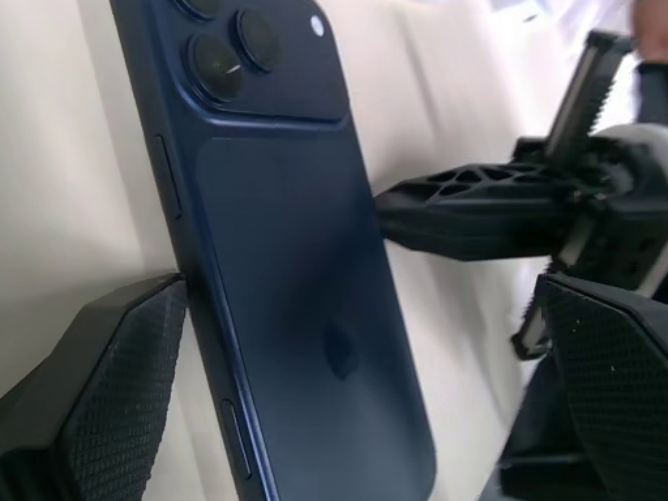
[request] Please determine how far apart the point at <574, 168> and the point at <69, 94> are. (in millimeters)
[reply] 159
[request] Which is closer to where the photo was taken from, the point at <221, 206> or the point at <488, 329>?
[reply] point at <221, 206>
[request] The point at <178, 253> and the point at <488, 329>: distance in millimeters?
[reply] 177
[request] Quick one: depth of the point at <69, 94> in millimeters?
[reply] 91
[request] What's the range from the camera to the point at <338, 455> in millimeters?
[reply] 119
